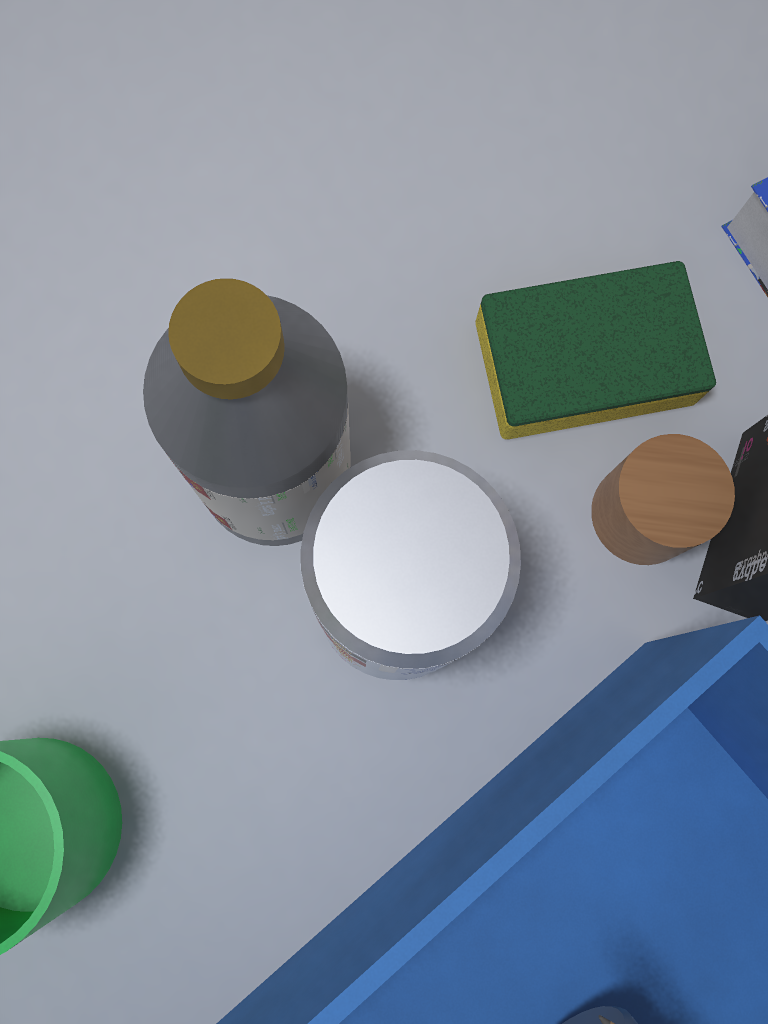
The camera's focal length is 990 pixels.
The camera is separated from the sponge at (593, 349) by 40.7 cm.
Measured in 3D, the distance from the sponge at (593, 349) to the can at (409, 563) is 16.2 cm.
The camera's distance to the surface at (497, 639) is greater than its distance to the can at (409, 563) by 11.8 cm.
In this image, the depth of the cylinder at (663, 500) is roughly 37.6 cm.
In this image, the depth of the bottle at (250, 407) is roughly 28.3 cm.
